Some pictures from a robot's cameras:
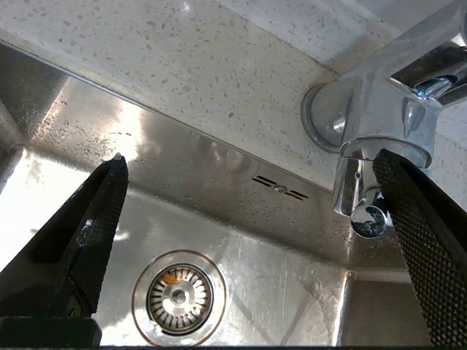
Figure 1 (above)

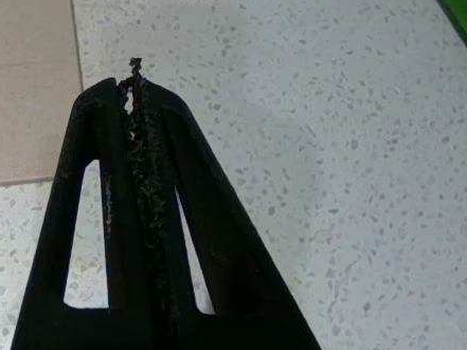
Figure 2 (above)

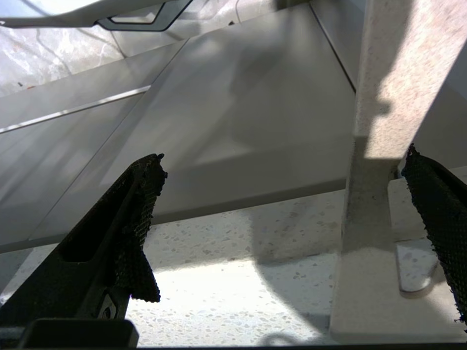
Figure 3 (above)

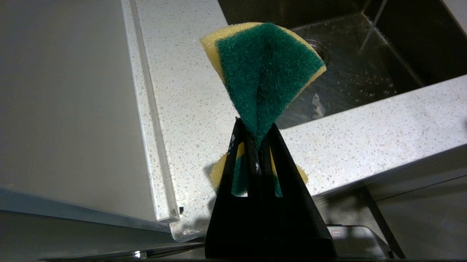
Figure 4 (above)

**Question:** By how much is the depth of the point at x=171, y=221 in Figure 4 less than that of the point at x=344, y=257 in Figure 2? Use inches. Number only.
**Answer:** 2.9

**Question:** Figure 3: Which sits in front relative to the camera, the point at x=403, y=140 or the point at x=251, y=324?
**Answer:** point at x=403, y=140

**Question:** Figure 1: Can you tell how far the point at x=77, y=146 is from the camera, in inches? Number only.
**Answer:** 10.6

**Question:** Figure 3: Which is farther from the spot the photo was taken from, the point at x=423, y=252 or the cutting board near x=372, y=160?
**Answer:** point at x=423, y=252

